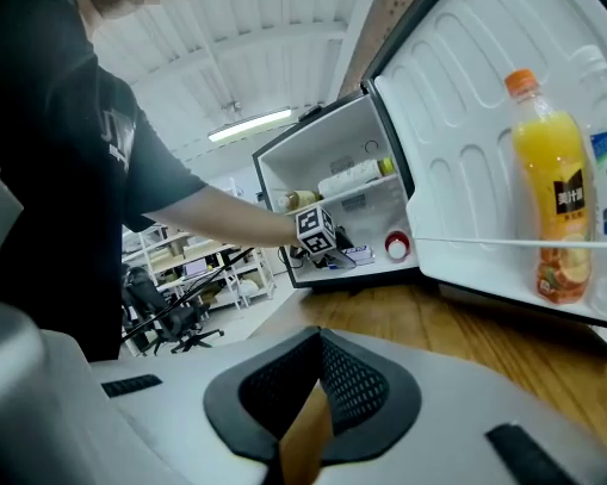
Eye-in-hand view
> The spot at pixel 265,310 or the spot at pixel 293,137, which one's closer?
The spot at pixel 293,137
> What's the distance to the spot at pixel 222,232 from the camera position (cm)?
32cm
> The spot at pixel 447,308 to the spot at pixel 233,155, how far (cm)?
374cm
